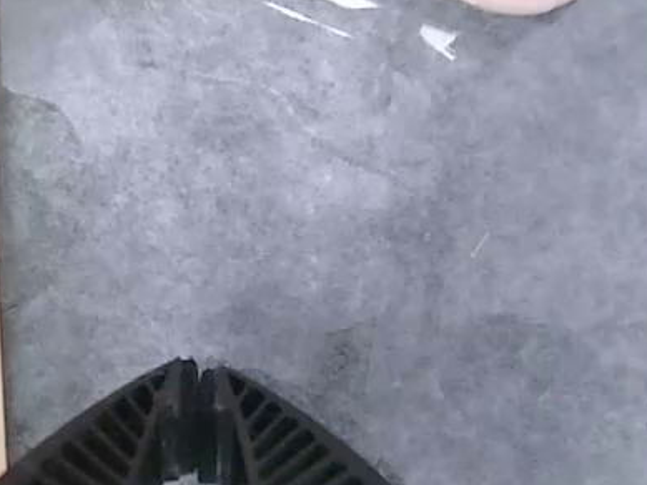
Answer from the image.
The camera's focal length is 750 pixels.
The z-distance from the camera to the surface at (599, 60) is 0.153 m.
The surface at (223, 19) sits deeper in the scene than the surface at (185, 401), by 0.029 m.
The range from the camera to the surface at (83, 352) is 0.139 m.
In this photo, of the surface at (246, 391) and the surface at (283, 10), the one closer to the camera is the surface at (246, 391).
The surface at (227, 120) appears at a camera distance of 0.147 m.
